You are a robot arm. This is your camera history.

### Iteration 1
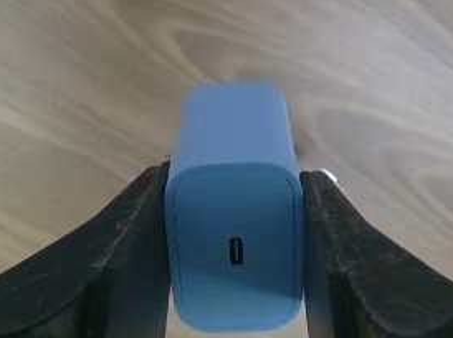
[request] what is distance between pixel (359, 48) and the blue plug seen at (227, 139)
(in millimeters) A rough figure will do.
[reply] Around 124 millimeters, point to point.

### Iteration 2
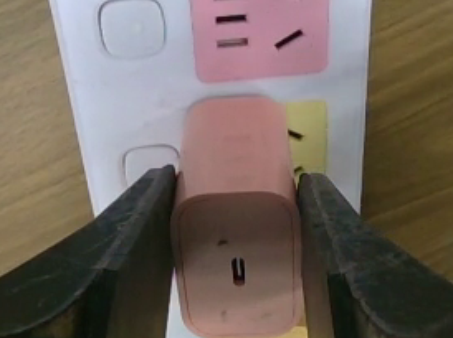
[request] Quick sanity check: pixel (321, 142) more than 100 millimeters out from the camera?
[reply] Yes.
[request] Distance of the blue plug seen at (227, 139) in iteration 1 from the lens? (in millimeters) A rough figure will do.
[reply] Its depth is about 133 millimeters.
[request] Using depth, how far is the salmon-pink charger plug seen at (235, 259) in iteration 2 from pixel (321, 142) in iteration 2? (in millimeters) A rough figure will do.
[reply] Approximately 47 millimeters.

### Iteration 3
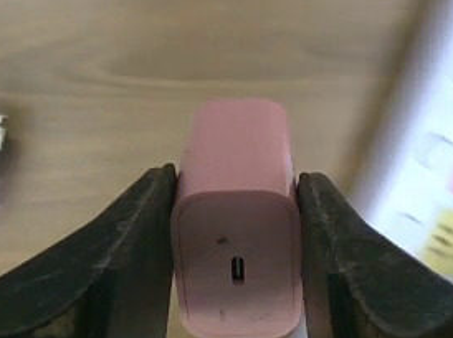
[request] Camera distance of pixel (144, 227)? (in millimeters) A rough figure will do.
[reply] Estimated at 111 millimeters.
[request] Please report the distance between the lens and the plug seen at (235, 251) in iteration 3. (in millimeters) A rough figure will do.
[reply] Roughly 138 millimeters from the viewpoint.
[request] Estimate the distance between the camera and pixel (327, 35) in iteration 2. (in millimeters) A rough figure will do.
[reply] Somewhere near 155 millimeters.

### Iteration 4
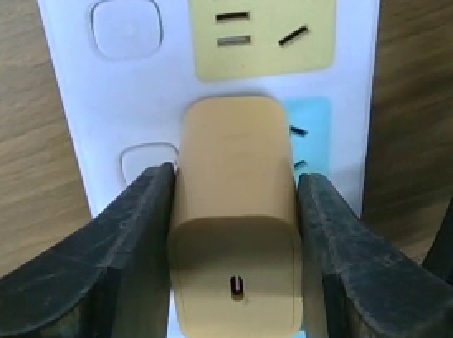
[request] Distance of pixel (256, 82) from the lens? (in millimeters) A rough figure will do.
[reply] Depth: 156 millimeters.
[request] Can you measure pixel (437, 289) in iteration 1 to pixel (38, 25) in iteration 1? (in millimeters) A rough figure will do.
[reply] Around 178 millimeters.
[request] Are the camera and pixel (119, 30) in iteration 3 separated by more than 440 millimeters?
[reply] No.
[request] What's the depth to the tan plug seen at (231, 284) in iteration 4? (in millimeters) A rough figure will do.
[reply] The tan plug seen at (231, 284) in iteration 4 sits about 142 millimeters away.
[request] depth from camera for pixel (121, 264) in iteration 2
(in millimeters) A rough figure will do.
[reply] It's 93 millimeters away.
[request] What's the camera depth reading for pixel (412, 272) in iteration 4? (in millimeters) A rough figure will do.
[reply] I'd estimate 86 millimeters.
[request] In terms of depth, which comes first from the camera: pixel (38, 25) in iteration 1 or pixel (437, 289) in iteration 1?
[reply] It's pixel (437, 289) in iteration 1.
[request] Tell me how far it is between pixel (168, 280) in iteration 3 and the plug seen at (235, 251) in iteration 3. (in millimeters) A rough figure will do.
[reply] Straight line: 15 millimeters.
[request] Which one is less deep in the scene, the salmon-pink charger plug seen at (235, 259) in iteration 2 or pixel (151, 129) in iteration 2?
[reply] The salmon-pink charger plug seen at (235, 259) in iteration 2 is nearer.
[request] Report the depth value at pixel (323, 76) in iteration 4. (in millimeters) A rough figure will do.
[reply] I'd estimate 157 millimeters.
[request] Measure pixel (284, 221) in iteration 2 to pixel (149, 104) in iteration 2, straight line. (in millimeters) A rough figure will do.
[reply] That's roughly 49 millimeters.
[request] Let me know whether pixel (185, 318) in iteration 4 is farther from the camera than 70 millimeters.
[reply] Yes.
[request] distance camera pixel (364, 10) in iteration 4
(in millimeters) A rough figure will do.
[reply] About 146 millimeters.
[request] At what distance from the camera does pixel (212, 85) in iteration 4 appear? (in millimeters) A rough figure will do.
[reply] 155 millimeters or so.
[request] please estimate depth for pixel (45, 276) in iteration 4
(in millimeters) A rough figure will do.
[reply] Looks like 88 millimeters.
